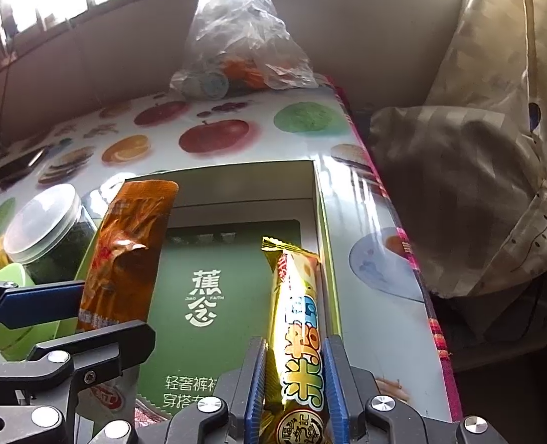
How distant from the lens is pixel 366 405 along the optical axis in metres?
0.070

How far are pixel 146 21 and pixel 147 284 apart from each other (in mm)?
559

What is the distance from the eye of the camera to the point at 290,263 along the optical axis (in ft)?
0.512

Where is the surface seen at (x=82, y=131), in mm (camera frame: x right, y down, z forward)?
(-332, -169, 446)

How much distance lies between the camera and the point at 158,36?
47.4 cm

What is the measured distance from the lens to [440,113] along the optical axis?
17.24 inches

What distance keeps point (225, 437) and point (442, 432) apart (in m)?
0.059

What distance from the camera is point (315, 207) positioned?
0.705ft

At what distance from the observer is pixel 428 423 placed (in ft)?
0.206

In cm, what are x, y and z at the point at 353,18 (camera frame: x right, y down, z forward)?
(13.6, -38.1, 46.0)

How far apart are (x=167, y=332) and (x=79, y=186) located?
0.799 ft

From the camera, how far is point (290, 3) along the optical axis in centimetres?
44.8

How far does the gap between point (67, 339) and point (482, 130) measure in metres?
0.520

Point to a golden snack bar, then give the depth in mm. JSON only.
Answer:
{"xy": [298, 325], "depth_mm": 125}

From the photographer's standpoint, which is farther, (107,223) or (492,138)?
(492,138)

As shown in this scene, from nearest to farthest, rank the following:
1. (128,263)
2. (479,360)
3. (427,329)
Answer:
(128,263)
(427,329)
(479,360)

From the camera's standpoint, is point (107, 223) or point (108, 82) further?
point (108, 82)

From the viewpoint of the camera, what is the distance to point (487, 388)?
46.6 centimetres
